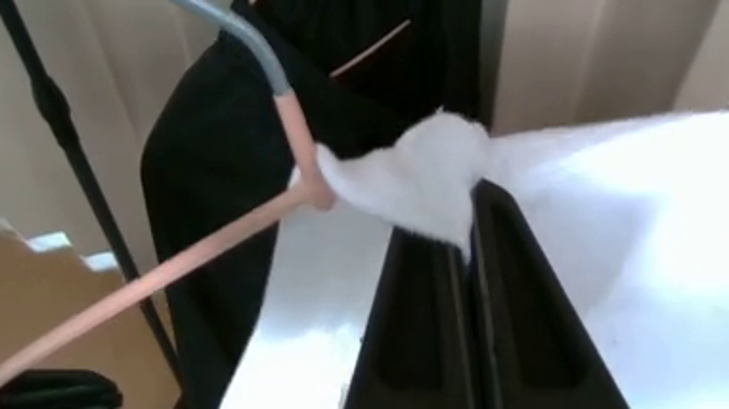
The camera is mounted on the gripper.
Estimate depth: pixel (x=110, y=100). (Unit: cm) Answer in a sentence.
In camera coordinates, pixel (x=110, y=100) has a depth of 106 centimeters.

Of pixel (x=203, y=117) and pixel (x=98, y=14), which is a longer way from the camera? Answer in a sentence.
Ranking pixel (x=203, y=117) and pixel (x=98, y=14) by depth, the farther comes out as pixel (x=98, y=14).

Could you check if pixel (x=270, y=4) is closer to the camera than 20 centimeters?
nope

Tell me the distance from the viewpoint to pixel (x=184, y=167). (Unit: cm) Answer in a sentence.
Looking through the camera, pixel (x=184, y=167) is about 46 centimeters away.

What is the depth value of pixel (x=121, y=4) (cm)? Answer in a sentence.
Measured from the camera, pixel (x=121, y=4) is 89 centimeters away.

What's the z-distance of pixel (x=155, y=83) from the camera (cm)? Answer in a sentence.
The range from the camera to pixel (x=155, y=83) is 99 centimeters.

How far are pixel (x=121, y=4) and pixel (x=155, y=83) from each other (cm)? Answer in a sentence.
The Euclidean distance from pixel (x=121, y=4) to pixel (x=155, y=83) measures 13 centimeters.

